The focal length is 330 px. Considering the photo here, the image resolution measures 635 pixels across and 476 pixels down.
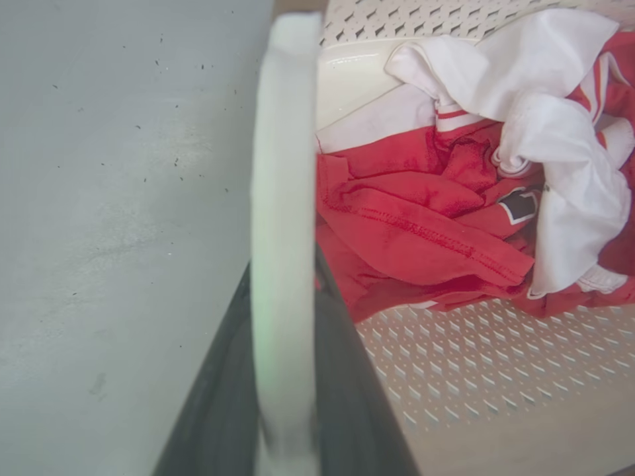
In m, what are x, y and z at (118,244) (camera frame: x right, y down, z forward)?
(-0.142, 0.005, 0.219)

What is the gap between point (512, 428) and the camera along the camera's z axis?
0.581 feet

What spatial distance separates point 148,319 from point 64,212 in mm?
97

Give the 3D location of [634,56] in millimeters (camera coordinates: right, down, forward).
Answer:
(194, -111, 195)

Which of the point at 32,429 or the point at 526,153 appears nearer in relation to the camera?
the point at 526,153

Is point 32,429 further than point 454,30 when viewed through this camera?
Yes

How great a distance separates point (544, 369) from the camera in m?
0.21

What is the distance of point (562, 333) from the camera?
0.24 metres

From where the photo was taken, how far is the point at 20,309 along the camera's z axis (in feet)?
0.71

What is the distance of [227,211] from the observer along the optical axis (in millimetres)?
230

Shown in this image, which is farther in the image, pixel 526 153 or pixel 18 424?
pixel 18 424

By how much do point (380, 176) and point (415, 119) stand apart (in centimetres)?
5.2

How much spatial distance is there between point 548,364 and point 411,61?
0.22 m

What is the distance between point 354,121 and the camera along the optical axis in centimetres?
21.9

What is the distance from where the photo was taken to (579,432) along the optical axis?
173mm

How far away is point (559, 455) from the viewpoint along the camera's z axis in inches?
6.36

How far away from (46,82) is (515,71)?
285mm

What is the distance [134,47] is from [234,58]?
2.41 inches

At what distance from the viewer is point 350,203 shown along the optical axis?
205mm

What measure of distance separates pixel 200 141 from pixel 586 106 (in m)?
0.25

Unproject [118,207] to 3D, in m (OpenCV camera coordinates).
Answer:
(-0.137, -0.021, 0.212)
